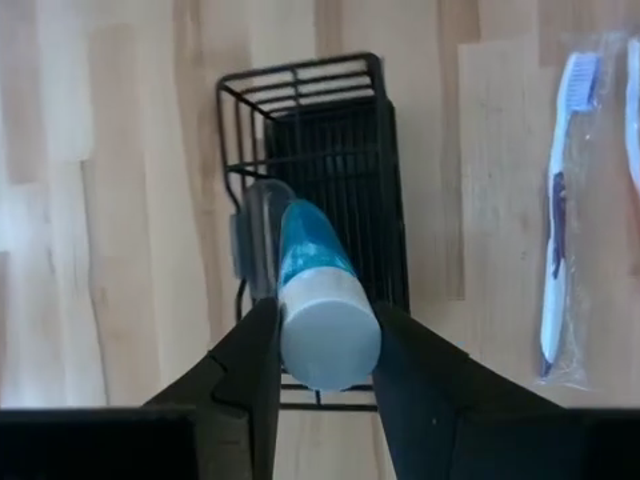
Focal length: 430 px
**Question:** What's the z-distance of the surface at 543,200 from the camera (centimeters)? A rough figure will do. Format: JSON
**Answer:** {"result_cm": 27}

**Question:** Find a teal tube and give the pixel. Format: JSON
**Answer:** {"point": [314, 288]}

